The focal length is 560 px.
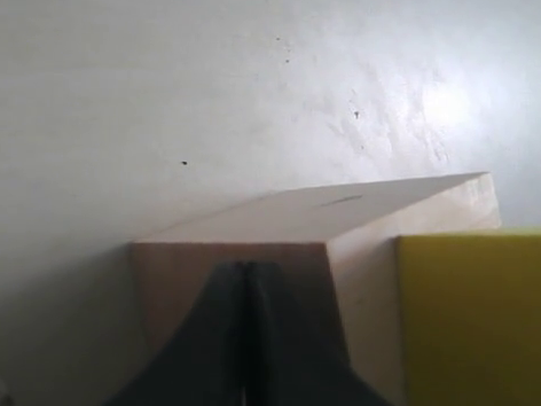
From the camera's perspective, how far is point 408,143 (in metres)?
0.290

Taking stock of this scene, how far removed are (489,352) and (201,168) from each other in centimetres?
11.5

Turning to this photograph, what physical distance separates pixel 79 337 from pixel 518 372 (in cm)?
11.3

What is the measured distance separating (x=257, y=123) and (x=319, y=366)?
5.68 inches

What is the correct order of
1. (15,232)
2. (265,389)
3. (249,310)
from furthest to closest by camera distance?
(15,232) > (249,310) > (265,389)

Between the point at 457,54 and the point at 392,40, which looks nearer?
the point at 392,40

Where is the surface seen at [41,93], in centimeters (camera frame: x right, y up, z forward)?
(-6.4, 3.1, 15.5)

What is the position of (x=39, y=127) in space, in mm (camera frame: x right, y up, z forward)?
(-64, 21, 154)

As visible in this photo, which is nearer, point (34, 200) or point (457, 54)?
point (34, 200)

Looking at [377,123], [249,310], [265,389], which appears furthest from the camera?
[377,123]

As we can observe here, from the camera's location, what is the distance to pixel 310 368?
0.263 feet

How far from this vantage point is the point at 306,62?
23.7cm

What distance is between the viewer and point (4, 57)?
0.147 m

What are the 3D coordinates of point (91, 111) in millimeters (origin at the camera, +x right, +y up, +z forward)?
(-54, 27, 165)

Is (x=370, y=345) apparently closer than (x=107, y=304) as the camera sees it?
Yes

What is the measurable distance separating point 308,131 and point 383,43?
0.255 ft

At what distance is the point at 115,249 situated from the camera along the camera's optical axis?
16.9 centimetres

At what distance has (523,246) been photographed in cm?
10.0

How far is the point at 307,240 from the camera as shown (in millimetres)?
112

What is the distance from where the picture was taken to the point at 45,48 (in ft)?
0.510

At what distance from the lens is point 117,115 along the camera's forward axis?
171 millimetres

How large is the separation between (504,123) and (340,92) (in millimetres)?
170

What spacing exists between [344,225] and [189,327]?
0.147ft
